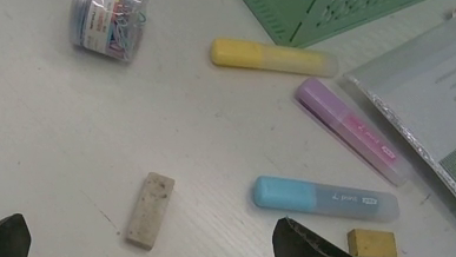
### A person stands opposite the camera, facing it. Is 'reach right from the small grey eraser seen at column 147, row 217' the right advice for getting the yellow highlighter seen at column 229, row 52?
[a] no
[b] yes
a

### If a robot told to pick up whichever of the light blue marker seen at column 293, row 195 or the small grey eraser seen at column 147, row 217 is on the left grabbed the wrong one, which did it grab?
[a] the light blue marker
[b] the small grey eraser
a

